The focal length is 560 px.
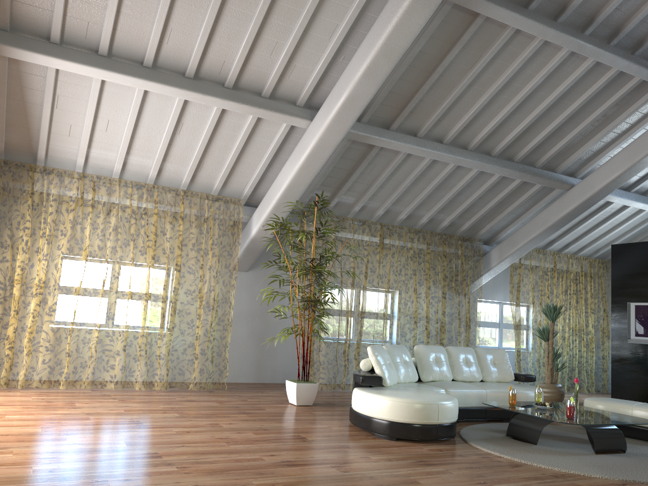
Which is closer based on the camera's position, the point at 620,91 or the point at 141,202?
the point at 620,91

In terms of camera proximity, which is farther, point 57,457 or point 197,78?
point 197,78

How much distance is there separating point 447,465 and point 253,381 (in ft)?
15.5

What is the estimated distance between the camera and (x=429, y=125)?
707 centimetres

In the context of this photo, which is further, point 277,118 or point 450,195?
point 450,195

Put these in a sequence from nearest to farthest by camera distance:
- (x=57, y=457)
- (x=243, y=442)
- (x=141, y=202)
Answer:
(x=57, y=457), (x=243, y=442), (x=141, y=202)

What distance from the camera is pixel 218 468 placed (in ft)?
12.1

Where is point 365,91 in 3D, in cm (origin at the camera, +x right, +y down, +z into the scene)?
(42, -154, 571)

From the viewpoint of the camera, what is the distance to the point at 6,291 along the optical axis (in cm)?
1335

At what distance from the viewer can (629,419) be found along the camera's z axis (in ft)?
16.9

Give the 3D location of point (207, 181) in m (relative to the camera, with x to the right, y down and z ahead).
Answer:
(-1.56, -0.82, 7.49)

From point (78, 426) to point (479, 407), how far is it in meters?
4.11

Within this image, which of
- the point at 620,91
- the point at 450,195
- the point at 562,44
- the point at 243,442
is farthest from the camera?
the point at 450,195

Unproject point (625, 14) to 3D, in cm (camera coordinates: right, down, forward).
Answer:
(327, -248, 608)

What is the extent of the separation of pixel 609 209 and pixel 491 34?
5049 mm

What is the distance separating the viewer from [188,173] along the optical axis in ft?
23.6

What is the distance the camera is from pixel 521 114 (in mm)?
7242

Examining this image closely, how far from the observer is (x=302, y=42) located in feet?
19.0

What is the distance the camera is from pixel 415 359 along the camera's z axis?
6.57 metres

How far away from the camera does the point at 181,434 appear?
4.61 meters

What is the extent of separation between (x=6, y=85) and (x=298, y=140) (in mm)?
3213

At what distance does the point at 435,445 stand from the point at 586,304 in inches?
567

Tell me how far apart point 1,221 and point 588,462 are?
14.0m
